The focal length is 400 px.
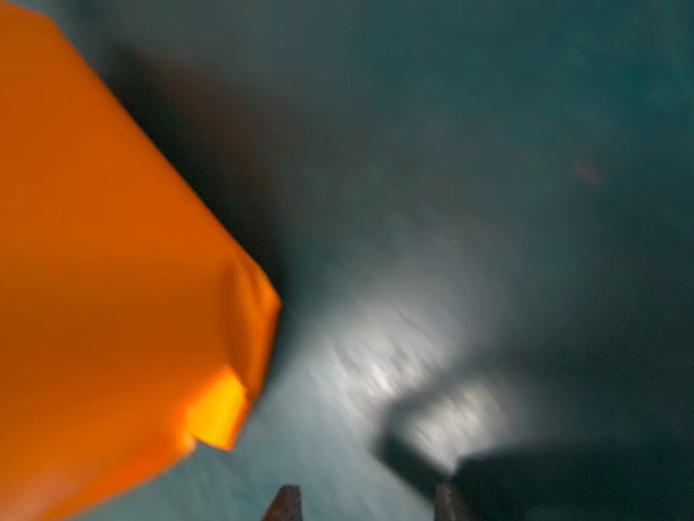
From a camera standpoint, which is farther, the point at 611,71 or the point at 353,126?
the point at 353,126

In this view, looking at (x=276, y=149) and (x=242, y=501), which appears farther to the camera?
(x=242, y=501)

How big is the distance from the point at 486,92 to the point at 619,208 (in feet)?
0.112

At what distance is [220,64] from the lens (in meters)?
0.127

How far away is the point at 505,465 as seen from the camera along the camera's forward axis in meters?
0.089

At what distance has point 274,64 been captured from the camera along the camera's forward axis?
11.6 centimetres

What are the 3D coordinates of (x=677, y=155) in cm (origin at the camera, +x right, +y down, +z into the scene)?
(5.8, -1.7, 7.0)

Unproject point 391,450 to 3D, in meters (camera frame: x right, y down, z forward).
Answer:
(0.012, 0.048, 0.105)

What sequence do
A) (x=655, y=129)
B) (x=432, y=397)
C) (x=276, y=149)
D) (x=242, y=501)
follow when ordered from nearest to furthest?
1. (x=655, y=129)
2. (x=432, y=397)
3. (x=276, y=149)
4. (x=242, y=501)

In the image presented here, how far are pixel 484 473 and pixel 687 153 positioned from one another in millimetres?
73

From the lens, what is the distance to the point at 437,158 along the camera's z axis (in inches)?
3.65

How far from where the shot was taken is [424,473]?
10.0 centimetres

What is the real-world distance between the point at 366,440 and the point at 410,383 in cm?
2.2

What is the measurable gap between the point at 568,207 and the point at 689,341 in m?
0.031

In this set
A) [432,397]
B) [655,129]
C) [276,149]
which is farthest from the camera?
[276,149]

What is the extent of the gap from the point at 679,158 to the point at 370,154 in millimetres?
61

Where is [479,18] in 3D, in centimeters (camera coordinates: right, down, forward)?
(2.8, -4.7, 8.6)

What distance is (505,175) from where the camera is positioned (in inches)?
3.35

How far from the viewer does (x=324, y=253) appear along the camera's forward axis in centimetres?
11.2

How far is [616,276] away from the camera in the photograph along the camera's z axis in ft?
0.247

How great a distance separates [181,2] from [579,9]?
0.118 m

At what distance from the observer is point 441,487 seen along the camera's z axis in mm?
88
